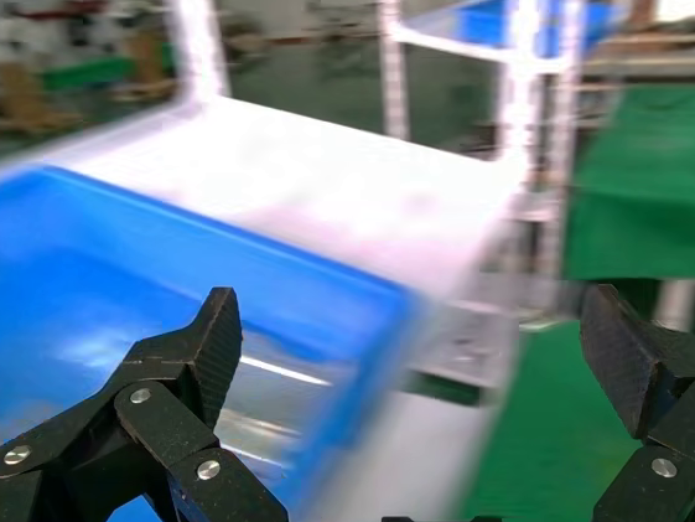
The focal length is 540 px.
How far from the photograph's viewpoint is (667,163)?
1.208m

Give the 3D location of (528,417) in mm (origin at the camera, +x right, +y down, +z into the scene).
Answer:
(204, 176, 597)

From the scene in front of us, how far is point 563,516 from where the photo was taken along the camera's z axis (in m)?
0.495

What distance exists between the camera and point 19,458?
93 millimetres

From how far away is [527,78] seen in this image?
0.792 m

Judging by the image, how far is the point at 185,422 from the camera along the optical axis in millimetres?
100

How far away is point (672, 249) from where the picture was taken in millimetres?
1146

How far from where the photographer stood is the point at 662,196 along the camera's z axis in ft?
3.603

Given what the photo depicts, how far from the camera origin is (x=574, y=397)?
2.012ft

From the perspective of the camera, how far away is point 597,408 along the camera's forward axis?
0.597 metres
